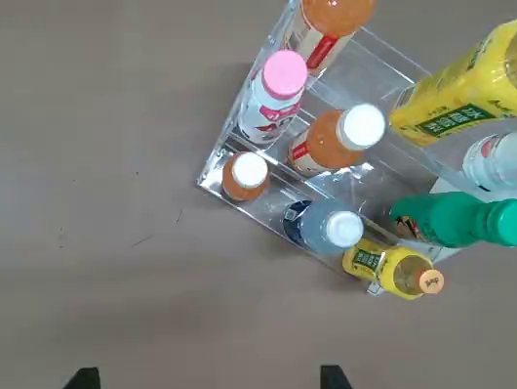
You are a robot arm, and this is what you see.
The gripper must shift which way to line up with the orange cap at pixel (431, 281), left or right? right
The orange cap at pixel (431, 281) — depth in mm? approx. 426 mm
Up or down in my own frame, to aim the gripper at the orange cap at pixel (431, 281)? down
